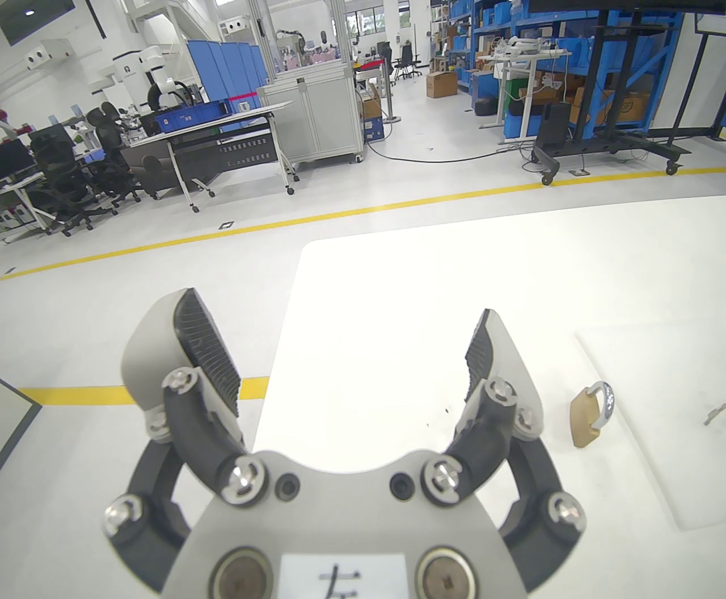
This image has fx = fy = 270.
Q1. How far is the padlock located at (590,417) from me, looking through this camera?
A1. It's roughly 21.8 centimeters from the lens.

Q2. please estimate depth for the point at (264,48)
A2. Around 249.4 centimeters.

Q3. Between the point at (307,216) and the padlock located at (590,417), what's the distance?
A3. Around 222.6 centimeters.

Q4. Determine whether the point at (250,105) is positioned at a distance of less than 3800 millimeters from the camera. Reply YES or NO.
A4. YES

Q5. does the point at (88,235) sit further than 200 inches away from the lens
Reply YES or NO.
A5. NO

